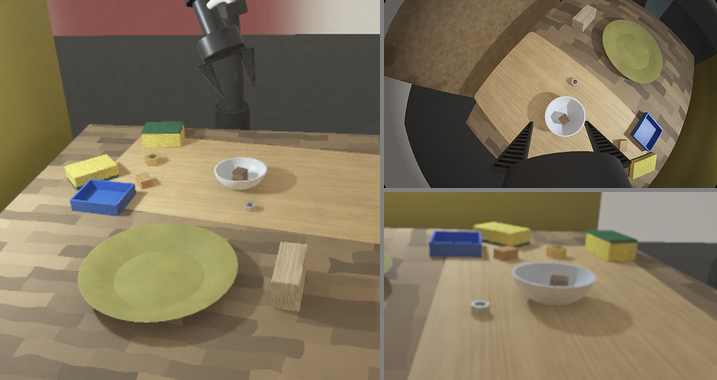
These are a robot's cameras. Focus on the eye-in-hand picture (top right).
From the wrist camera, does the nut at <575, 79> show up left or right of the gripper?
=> It's right for the nut at <575, 79>.
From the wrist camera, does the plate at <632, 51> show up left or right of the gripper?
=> It's right for the plate at <632, 51>.
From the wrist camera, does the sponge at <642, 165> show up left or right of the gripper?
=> It's right for the sponge at <642, 165>.
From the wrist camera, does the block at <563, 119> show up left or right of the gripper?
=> It's right for the block at <563, 119>.
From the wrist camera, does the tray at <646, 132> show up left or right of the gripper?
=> It's right for the tray at <646, 132>.
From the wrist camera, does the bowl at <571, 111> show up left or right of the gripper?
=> It's right for the bowl at <571, 111>.
